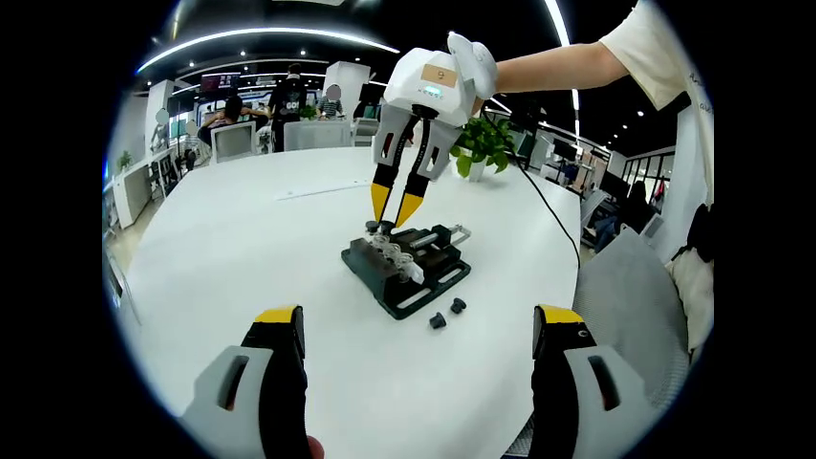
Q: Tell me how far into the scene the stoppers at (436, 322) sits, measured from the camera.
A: 8.1 in
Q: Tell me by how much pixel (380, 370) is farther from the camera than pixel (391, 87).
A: 0.9 in
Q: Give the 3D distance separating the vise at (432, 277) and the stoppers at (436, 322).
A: 3.1 in
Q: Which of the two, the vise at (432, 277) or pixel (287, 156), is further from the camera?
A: Pixel (287, 156)
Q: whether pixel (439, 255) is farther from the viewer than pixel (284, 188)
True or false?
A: False
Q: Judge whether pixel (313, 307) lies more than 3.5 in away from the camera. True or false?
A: True
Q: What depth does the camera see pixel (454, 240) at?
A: 15.1 in
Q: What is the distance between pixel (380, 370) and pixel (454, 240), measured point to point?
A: 10.9 in
